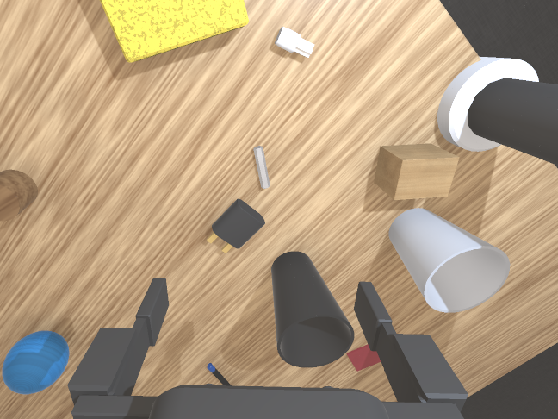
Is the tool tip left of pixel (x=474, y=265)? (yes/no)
Yes.
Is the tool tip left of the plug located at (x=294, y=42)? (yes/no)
Yes.
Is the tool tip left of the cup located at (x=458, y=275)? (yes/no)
Yes.
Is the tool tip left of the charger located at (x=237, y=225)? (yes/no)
No.
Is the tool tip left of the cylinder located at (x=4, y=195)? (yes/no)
No.
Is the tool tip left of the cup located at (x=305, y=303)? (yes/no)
Yes.
